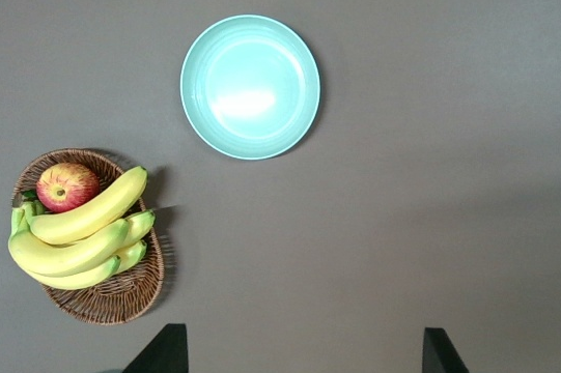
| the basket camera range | 63.4 cm |
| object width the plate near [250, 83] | 19.7 cm |
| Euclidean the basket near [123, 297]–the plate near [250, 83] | 39.1 cm |
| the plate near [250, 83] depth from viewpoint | 57.8 cm |
